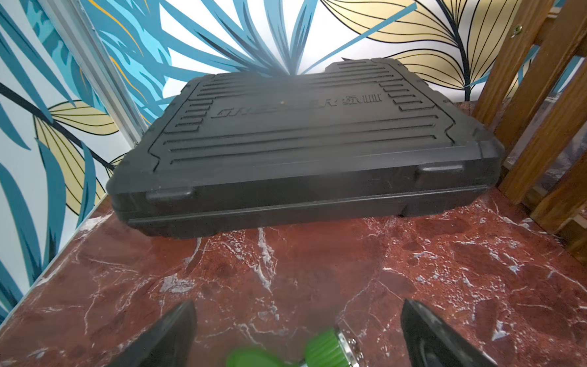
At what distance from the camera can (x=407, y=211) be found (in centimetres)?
22.0

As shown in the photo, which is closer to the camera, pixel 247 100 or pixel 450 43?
pixel 247 100

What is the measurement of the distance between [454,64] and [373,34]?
0.559 ft

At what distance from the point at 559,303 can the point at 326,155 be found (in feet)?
0.693

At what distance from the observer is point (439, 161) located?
18.6cm

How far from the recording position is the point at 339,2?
0.345 metres

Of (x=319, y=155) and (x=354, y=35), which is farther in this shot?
(x=354, y=35)

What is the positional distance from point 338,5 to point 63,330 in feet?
1.592

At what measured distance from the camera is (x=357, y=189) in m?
0.199

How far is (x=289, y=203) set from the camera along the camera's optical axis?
20.6 centimetres

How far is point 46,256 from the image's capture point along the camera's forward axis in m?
0.289

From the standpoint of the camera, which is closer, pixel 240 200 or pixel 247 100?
pixel 240 200

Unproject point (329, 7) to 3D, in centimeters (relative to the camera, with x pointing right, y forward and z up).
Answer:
(5.6, 34.8, 25.9)

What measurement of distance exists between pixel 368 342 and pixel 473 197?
164 millimetres

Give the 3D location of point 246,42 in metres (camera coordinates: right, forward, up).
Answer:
(-0.079, 0.373, 0.221)

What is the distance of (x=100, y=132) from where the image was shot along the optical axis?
387 mm

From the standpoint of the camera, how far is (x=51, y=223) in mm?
297
